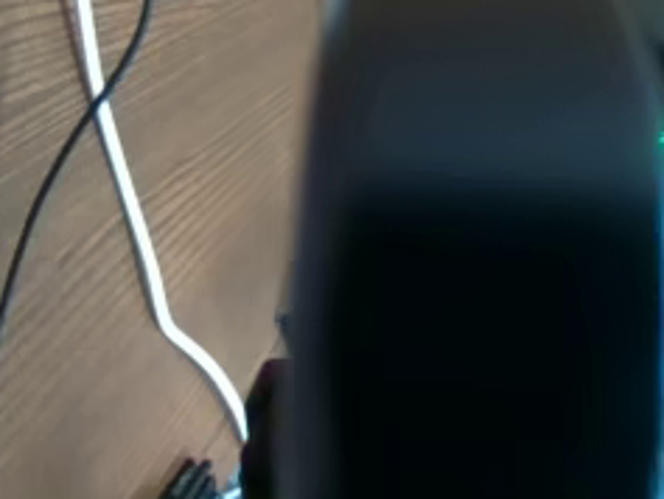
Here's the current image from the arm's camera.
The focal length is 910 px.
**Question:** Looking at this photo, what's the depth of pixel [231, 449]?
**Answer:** I'd say 74.8 centimetres.

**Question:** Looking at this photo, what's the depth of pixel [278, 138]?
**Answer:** I'd say 83.0 centimetres.

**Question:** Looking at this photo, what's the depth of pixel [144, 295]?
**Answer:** I'd say 62.2 centimetres.

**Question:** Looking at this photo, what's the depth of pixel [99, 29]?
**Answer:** I'd say 56.6 centimetres.

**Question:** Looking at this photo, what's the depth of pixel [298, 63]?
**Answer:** I'd say 87.2 centimetres.

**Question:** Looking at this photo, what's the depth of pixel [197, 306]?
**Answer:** I'd say 69.3 centimetres.

